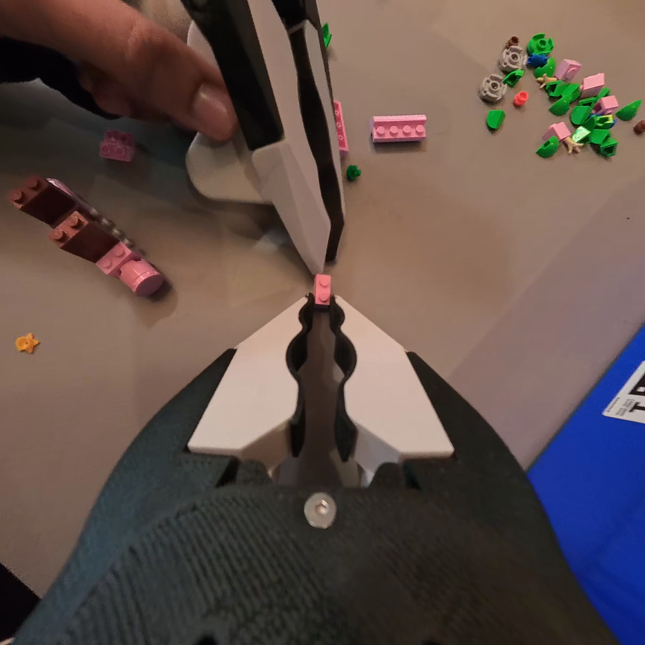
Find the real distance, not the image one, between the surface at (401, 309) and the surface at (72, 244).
16.1cm
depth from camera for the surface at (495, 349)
16.0cm
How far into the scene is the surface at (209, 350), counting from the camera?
15.0cm
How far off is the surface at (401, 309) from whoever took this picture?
15.9cm
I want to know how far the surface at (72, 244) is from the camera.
11.6cm
